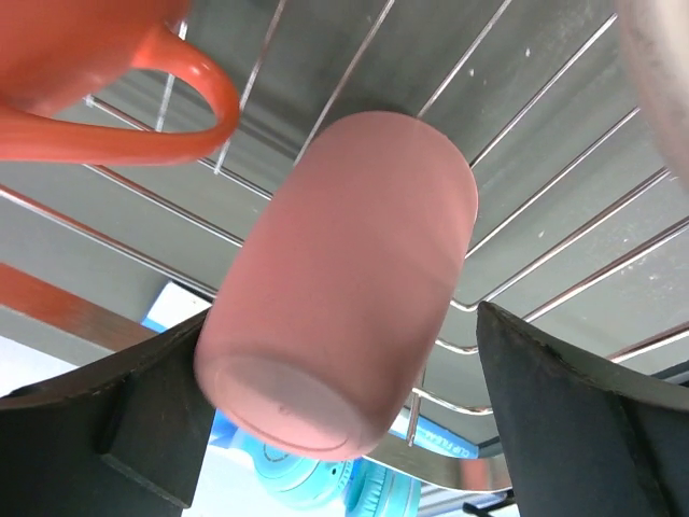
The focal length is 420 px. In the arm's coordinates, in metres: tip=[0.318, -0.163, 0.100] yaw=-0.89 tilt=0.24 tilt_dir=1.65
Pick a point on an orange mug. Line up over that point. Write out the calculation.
Orange mug: at (66, 47)
Going straight down, the gripper lands at: (352, 313)
Gap right in the image ≈ -0.065 m
Gap up in the image ≈ 0.087 m
Image right, in the arm's axes = (cos(yaw), sin(yaw)) = (cos(-0.89), sin(-0.89)) = (0.629, -0.777)
Image up, in the arm's axes = (-sin(yaw), cos(yaw)) = (0.777, 0.629)
Move = gap right × image right + gap up × image up = -0.065 × (0.629, -0.777) + 0.087 × (0.777, 0.629) = (0.027, 0.105) m
Target = tip + move = (0.318, -0.163) + (0.027, 0.105) = (0.345, -0.058) m
Distance to move = √(0.027² + 0.105²) = 0.108 m
Lined up before moving (within 0.02 m)? 0.108 ≥ 0.02, so no
